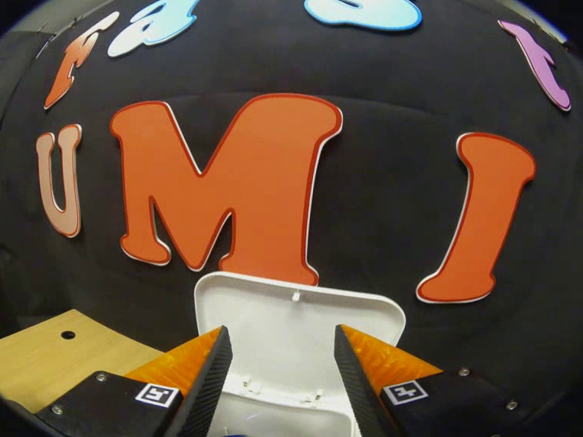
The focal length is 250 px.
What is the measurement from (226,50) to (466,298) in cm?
55.7

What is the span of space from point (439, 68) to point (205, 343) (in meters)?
0.406

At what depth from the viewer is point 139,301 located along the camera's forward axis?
442mm

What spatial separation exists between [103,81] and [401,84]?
1.612ft

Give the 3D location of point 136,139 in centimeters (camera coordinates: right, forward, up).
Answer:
(-23.0, 30.3, 13.7)

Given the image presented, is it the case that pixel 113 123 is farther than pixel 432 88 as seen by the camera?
Yes

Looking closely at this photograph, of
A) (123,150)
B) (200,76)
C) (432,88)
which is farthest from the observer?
(123,150)

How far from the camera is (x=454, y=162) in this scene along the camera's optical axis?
260 millimetres

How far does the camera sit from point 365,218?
0.303 metres

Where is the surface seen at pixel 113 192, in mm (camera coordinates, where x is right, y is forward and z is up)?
(-305, 346, 54)

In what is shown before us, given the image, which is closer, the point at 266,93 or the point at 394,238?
the point at 266,93

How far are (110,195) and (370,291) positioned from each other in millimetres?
464

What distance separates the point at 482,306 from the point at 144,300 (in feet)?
2.186

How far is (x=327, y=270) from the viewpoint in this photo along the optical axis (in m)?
0.334

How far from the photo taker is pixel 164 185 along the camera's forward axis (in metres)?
0.322

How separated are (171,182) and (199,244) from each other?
11.3 cm

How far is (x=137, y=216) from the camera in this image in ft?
1.148

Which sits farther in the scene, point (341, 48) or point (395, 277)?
point (395, 277)

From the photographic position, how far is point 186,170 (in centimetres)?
30.9

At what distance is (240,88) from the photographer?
0.889 feet

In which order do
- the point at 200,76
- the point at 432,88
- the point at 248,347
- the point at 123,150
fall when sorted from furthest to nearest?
1. the point at 123,150
2. the point at 200,76
3. the point at 432,88
4. the point at 248,347

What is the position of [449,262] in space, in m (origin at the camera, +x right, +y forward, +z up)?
(0.230, 0.300, -0.070)

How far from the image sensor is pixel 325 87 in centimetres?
25.8
